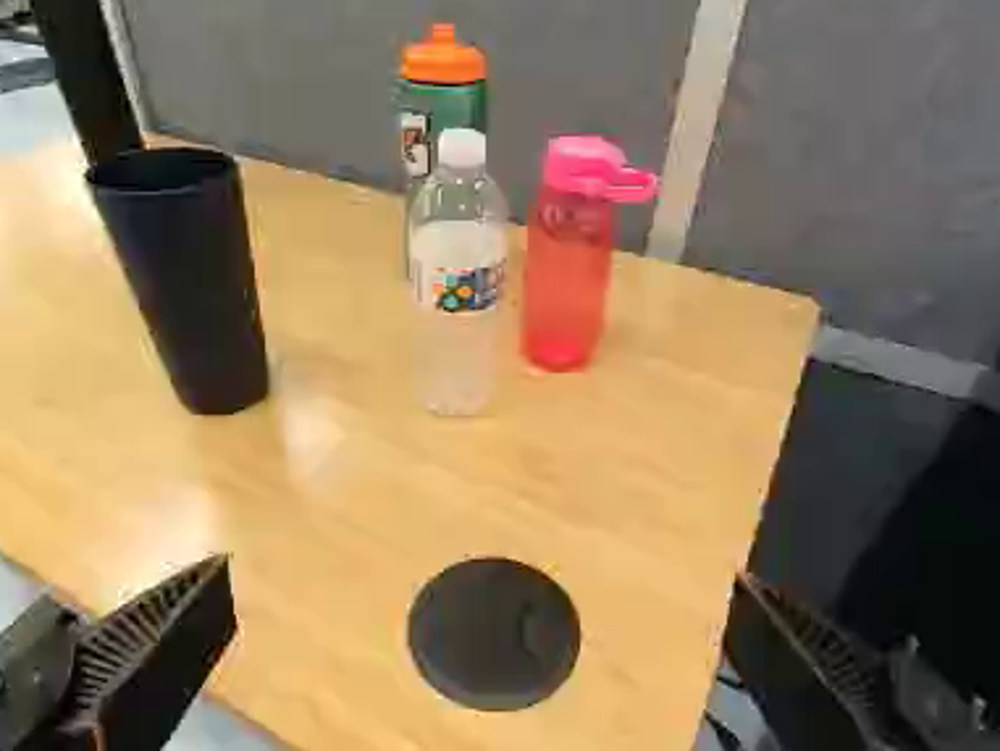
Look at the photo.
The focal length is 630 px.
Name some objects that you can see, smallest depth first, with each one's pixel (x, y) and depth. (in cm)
- clear plastic bottle: [458, 221]; 37.9 cm
- black cup: [174, 221]; 38.0 cm
- pink water bottle: [570, 229]; 45.6 cm
- green bottle with orange lid: [442, 85]; 50.2 cm

